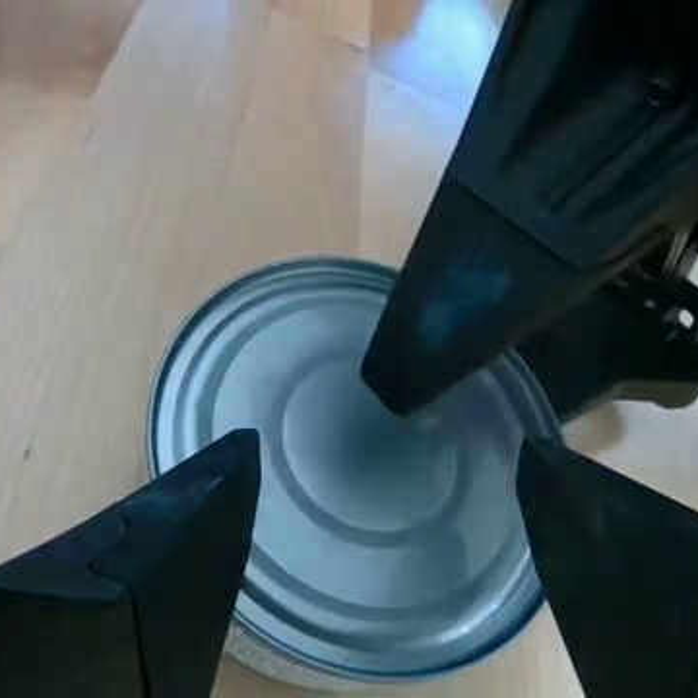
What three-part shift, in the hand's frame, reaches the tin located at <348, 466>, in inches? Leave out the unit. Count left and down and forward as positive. +0.2, +0.1, +0.1
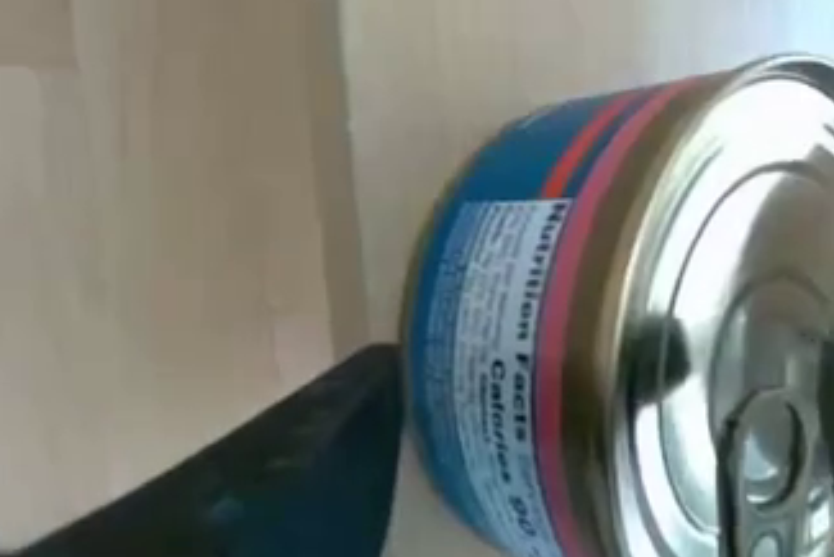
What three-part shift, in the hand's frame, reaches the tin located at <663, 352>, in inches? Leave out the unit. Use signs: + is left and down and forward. -0.3, -0.4, -0.3
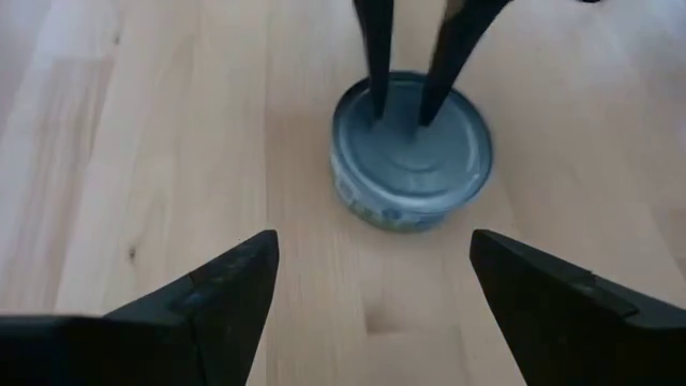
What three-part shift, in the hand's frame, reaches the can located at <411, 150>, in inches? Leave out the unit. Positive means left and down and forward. -0.9, -0.6, +2.9
